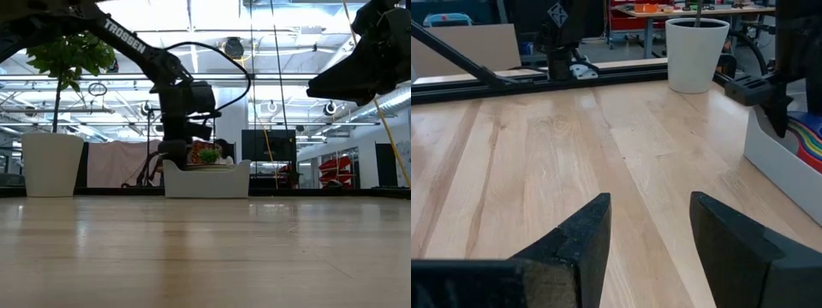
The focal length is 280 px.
The camera depth at the spot at (715, 138) is 45.5 cm.
A string stretched from the spot at (679, 121) to the spot at (715, 138) would measure 7.7 cm.
Relative to the camera, the spot at (446, 38) sits at a depth of 182.5 cm.
